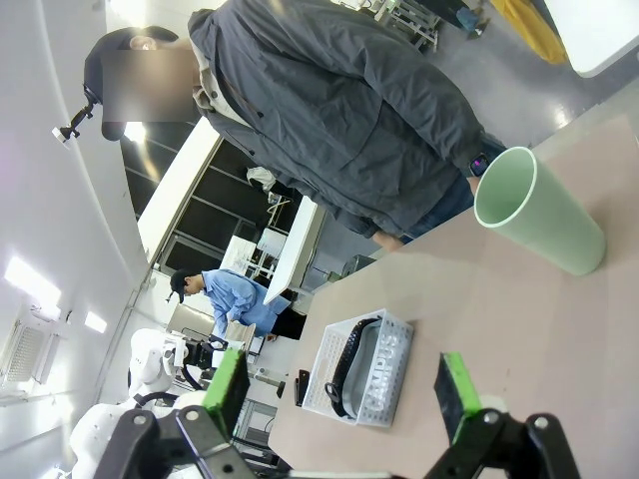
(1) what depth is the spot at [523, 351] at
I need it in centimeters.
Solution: 40.9
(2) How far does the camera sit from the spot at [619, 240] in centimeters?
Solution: 30.2
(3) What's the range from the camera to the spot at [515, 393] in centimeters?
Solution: 39.2
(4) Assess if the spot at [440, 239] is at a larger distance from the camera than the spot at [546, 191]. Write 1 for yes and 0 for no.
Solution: 1
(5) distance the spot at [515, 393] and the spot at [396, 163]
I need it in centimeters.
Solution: 50.4
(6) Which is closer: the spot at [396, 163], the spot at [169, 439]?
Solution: spot at [169, 439]
